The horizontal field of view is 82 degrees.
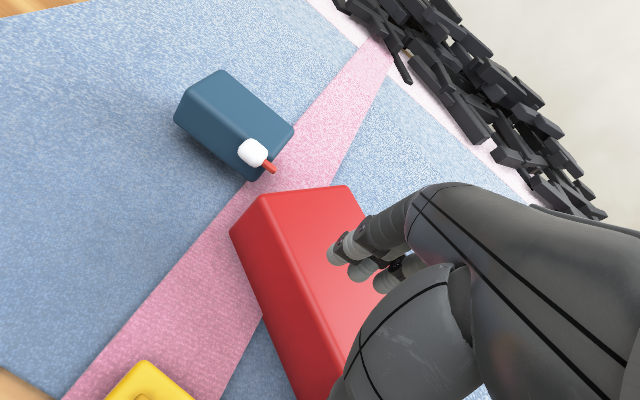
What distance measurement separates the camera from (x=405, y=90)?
101.0cm

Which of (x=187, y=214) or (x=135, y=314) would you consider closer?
(x=135, y=314)

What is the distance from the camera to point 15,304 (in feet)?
0.880

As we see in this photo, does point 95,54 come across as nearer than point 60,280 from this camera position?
No

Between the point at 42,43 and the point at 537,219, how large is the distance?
0.515 m

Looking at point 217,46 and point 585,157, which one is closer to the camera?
point 217,46

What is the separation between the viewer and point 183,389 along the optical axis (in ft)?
0.969

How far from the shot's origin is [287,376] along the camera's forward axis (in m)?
0.357

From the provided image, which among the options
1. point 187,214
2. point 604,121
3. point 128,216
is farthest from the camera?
point 604,121

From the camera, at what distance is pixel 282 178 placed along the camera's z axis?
0.506 metres

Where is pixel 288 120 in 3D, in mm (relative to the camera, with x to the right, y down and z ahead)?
(-52, -131, 603)

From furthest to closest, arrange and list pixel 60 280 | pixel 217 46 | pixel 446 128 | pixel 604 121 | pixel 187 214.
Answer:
pixel 604 121 → pixel 446 128 → pixel 217 46 → pixel 187 214 → pixel 60 280

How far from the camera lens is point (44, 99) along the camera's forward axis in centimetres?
37.1

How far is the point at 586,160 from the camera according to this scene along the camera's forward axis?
69.15 inches

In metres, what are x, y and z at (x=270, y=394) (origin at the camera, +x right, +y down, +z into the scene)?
(-0.046, 0.180, 0.340)

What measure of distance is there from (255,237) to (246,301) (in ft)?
0.215

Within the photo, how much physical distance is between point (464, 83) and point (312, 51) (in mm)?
705

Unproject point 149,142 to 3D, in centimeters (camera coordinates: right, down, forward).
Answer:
(-19.4, -6.5, 41.7)

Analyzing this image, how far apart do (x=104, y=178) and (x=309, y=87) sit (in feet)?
1.444

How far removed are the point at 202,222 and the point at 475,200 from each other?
13.85 inches

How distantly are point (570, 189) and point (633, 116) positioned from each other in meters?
0.652

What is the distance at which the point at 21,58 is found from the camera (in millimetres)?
381

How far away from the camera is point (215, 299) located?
35.3cm
